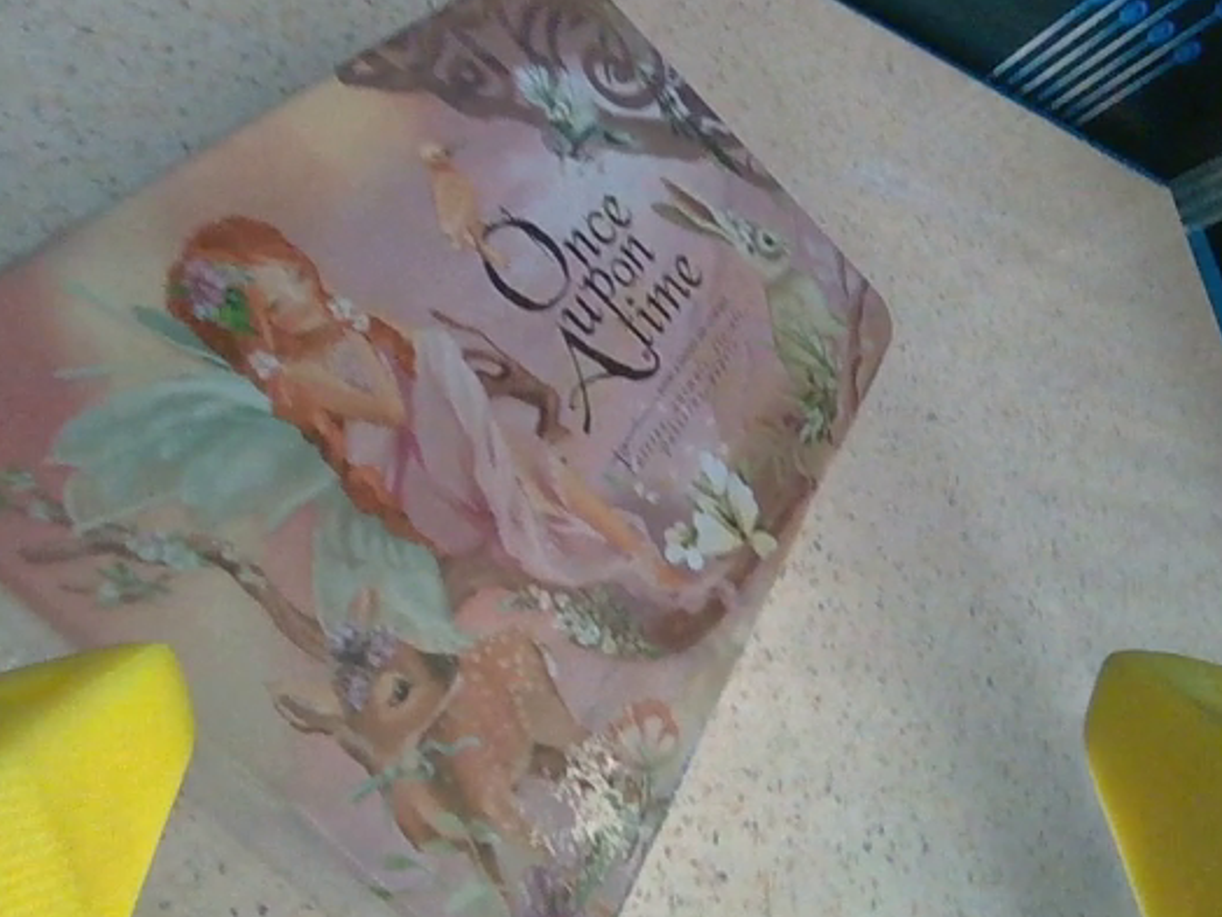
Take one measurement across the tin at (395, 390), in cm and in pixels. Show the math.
Real size ~ 17.7 cm
Opposite edges: (176, 168), (713, 713)
Apparent size = sqrt((713 - 176)**2 + (713 - 168)**2) = 765 px
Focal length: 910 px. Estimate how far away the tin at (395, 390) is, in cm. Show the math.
Depth = focal length * real size / apparent size = 910 * 17.7 / 765 = 21.1 cm
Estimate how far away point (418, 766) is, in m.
0.178
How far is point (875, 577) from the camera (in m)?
0.395
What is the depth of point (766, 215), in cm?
30.8
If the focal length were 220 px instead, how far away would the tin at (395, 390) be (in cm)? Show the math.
Depth = focal length * real size / apparent size = 220 * 17.7 / 765 = 5.1 cm
